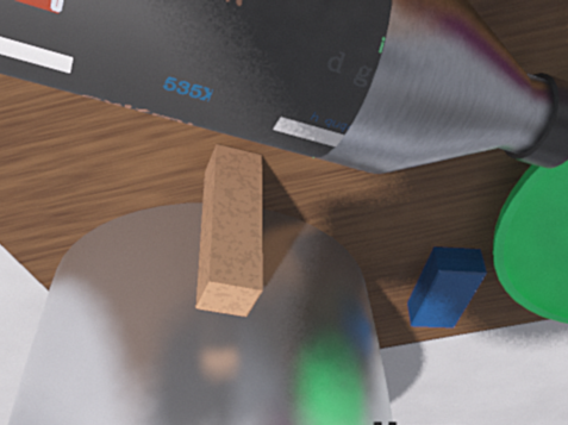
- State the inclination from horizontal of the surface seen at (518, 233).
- 23°
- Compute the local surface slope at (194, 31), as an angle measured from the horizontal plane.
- 23°
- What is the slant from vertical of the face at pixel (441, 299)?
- 90°
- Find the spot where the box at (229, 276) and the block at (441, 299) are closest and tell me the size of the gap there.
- 0.101 meters
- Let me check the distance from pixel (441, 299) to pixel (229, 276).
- 0.145 meters
